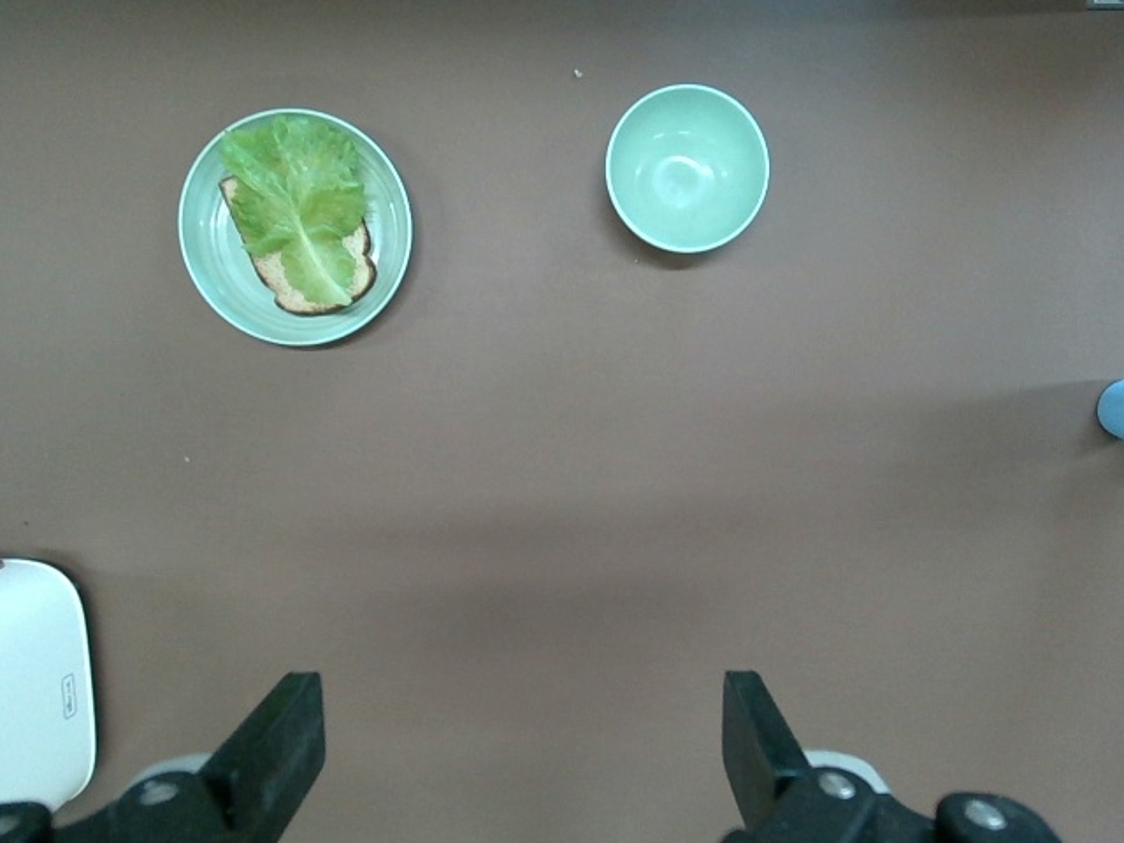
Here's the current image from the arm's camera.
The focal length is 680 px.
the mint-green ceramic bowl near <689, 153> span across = 13.3 centimeters
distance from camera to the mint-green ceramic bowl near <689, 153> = 59.0 centimeters
